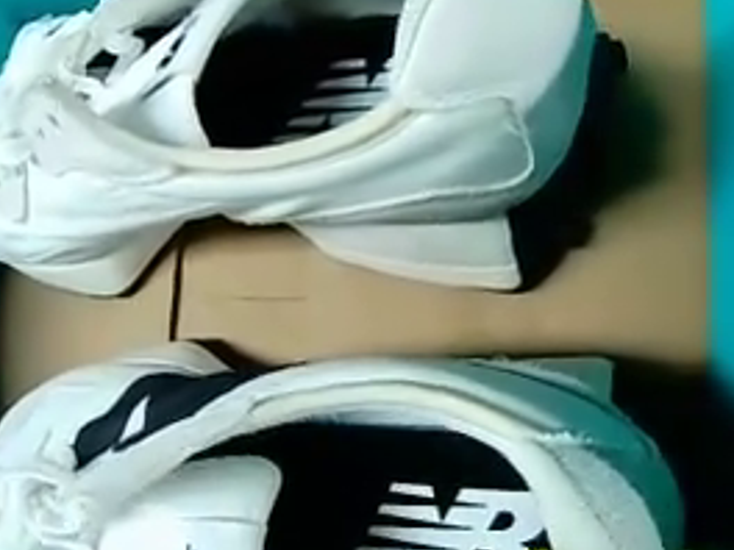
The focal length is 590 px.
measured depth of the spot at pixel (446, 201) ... 0.14 meters.
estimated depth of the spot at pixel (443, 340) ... 0.20 meters.
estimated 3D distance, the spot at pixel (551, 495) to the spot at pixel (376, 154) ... 0.08 meters.
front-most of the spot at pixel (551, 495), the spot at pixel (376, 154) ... The spot at pixel (551, 495).
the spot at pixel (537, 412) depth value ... 0.10 meters.
